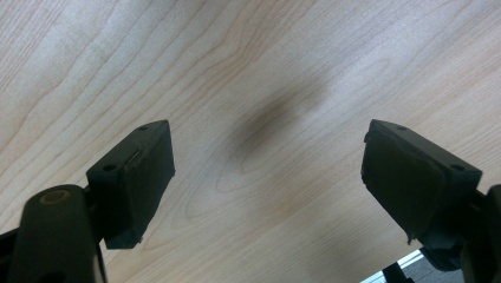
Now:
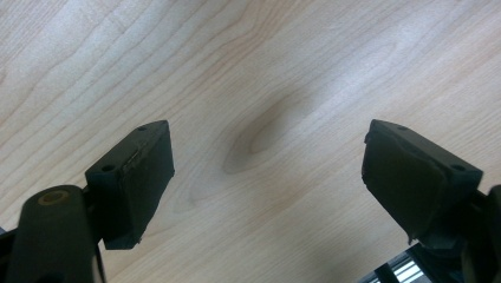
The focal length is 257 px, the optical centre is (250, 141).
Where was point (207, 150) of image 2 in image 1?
[199, 171]
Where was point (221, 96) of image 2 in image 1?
[209, 119]
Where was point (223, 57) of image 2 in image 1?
[209, 81]
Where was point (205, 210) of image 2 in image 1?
[201, 226]
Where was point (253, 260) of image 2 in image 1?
[251, 269]
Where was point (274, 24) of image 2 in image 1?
[259, 45]
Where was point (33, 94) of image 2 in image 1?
[26, 124]
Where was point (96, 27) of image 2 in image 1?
[78, 57]
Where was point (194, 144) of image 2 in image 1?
[186, 166]
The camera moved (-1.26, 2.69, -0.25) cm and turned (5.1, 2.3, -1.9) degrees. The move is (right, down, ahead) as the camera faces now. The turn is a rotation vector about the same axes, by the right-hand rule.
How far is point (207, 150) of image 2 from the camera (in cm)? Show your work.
Match in image 1: (199, 171)
Lens distortion: small
Corrected for the turn = (199, 171) rotated by (-5.1, -2.3, 1.9) degrees = (186, 193)
Disparity in y = 193 - 150 = 43 px
Pixels from centre = 193 - 141 = 52 px
Depth = (focal length · move down - pixels from centre · move ahead) / disparity = (257 · 2.69 - 52 · (-0.25)) / 43 = (691.33 - (-13)) / 43 = 704.33 / 43 = 16.4 cm
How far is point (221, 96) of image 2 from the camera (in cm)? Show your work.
Match in image 1: (209, 119)
Lens distortion: small
Corrected for the turn = (209, 119) rotated by (-5.1, -2.3, 1.9) degrees = (199, 140)
Disparity in y = 140 - 96 = 44 px
Pixels from centre = 140 - 141 = -1 px
Depth = (focal length · move down - pixels from centre · move ahead) / disparity = (257 · 2.69 - (-1) · (-0.25)) / 44 = (691.33 - 0.25) / 44 = 691.08 / 44 = 15.7 cm
